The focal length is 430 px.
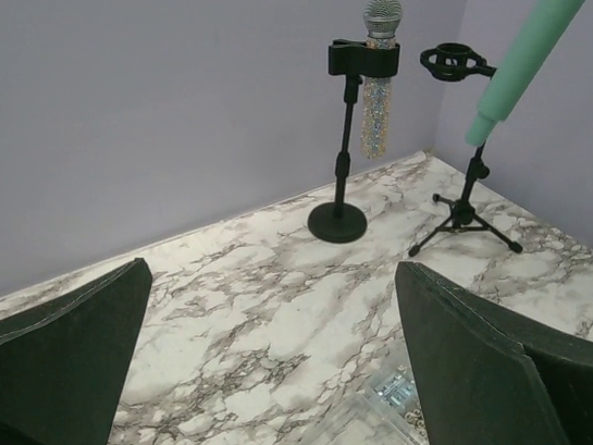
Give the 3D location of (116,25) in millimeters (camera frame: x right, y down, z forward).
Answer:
(-235, -258, 550)

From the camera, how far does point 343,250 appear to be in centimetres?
74.6

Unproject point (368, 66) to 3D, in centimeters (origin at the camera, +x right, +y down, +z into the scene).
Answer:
(10.1, -21.9, 59.7)

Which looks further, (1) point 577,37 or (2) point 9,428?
(1) point 577,37

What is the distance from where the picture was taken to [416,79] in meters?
0.905

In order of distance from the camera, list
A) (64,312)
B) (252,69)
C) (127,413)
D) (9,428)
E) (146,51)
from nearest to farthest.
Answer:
(9,428) < (64,312) < (127,413) < (146,51) < (252,69)

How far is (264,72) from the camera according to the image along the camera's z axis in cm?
70.2

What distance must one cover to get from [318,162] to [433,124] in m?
0.334

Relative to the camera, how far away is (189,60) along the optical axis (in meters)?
0.625

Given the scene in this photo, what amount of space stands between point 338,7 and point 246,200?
37.9cm

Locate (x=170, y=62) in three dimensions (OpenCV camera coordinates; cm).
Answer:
(-18.3, -23.2, 61.2)

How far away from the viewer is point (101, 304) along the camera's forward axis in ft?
0.369

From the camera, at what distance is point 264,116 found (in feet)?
2.455

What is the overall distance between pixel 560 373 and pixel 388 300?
0.612 metres

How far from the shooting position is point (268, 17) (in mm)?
656

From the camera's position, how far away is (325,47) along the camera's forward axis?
73.9cm

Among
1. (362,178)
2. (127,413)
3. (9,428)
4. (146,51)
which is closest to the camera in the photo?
(9,428)

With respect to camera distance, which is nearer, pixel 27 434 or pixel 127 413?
pixel 27 434

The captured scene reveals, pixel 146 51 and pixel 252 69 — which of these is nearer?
pixel 146 51

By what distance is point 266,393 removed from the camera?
53.4cm

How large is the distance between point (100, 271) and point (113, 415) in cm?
64.0

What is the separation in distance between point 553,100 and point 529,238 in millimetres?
257

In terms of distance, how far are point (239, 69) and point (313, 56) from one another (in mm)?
142
